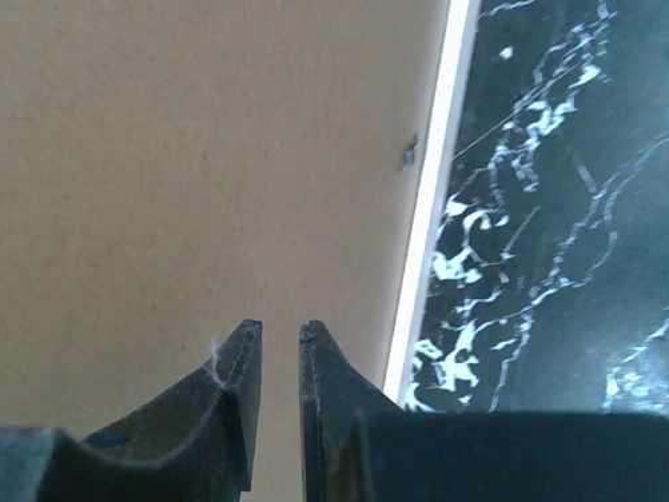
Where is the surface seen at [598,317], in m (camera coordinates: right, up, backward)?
(0.114, -0.029, -0.255)

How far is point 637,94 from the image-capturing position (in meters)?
0.236

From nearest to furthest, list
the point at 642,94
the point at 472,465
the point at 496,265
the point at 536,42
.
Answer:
the point at 472,465 → the point at 642,94 → the point at 536,42 → the point at 496,265

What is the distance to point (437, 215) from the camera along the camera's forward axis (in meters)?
0.291

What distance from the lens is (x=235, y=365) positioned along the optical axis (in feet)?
0.350

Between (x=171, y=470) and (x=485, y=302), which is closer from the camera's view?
(x=171, y=470)

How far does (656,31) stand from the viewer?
0.230 m

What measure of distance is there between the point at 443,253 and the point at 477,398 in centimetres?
7.5

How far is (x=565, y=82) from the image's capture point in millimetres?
251

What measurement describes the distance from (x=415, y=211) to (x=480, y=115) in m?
0.054

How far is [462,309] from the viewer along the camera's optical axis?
0.291m

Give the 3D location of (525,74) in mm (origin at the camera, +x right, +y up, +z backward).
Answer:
(84, 78, -260)

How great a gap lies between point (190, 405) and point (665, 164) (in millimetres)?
219

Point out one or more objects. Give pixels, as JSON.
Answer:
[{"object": "brown backing board", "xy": [48, 163]}]

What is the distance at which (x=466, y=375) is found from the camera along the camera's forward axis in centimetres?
29.4

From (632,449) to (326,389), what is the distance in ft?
0.212

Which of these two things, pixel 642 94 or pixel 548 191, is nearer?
pixel 642 94

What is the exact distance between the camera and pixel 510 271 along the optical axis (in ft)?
0.901
